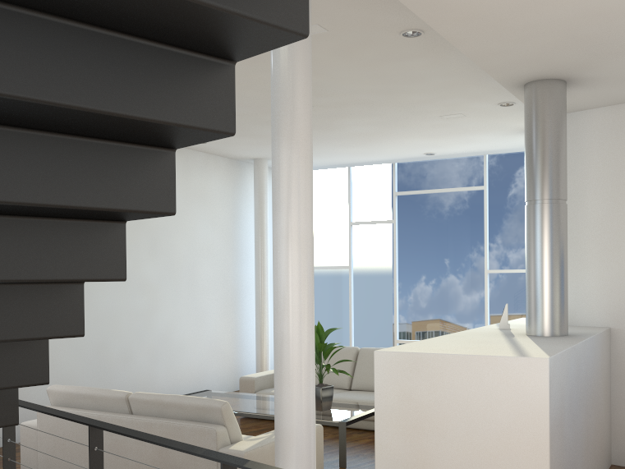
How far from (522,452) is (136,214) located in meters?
1.85

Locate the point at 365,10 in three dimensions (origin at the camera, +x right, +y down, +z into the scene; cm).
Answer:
(25, -104, 345)

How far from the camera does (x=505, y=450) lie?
9.34 feet

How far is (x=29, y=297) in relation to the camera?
2085 mm

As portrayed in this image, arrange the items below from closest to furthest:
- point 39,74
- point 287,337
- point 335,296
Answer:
point 39,74
point 287,337
point 335,296

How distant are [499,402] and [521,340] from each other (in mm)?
770

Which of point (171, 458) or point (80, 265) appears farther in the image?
point (171, 458)

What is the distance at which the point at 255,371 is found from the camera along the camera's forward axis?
7828 mm

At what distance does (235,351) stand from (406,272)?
6.62 feet

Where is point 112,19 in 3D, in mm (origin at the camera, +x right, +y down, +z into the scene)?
(-378, -407, 1425)

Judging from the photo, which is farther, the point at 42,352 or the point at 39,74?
the point at 42,352

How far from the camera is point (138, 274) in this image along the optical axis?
6.35 meters

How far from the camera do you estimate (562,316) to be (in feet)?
12.5

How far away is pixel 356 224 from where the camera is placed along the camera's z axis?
26.7 ft

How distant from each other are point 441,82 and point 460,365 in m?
2.31

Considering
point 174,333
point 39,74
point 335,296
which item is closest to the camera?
point 39,74

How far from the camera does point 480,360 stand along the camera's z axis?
2.92 metres

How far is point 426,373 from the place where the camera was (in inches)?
119

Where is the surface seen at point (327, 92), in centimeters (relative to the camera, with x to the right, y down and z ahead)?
(10, -95, 494)

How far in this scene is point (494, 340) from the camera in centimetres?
358

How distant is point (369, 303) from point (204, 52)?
659cm

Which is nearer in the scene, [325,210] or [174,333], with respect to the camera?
[174,333]

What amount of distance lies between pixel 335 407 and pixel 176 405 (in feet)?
4.88
